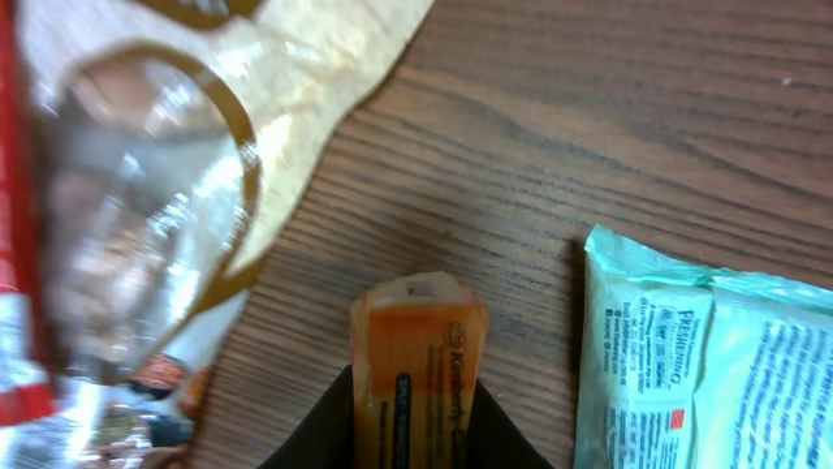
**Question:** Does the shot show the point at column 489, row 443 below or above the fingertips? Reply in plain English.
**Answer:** In the shot, the point at column 489, row 443 is below the fingertips.

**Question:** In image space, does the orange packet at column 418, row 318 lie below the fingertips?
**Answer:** No.

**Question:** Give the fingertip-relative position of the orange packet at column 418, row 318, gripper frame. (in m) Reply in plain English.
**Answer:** To get to the orange packet: 0.001 metres right, 0.029 metres up and 0.013 metres back.

